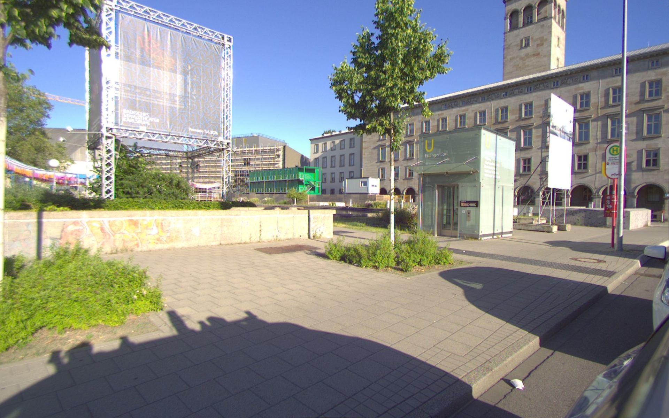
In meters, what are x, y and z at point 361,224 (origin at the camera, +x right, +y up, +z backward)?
(1.64, -0.98, -17.94)

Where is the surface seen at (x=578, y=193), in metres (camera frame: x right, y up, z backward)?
(36.69, 1.70, -51.09)

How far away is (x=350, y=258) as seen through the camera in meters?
7.73

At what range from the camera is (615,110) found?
4505 cm

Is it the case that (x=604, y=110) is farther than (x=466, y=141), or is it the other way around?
(x=604, y=110)

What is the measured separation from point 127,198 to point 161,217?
564 cm

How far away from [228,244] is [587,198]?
57.6m

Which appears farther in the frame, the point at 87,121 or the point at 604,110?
the point at 604,110

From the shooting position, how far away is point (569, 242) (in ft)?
42.7

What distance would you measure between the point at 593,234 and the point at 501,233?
6.10 meters

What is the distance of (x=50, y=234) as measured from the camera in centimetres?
703

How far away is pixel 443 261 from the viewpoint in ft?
26.1

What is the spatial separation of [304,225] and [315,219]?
527mm

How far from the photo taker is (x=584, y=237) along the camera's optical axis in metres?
15.3

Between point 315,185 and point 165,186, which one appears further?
point 315,185

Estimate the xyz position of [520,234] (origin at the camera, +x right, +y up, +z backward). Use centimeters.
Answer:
(830, -125, -1503)

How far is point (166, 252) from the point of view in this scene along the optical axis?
796 centimetres

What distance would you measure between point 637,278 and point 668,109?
49.9 metres

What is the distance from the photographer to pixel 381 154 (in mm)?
74580

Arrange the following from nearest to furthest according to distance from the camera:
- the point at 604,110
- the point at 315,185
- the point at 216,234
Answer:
the point at 216,234
the point at 604,110
the point at 315,185

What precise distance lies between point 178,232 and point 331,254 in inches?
155

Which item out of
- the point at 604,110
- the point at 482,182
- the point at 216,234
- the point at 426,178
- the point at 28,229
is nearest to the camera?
the point at 28,229

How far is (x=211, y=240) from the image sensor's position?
929cm
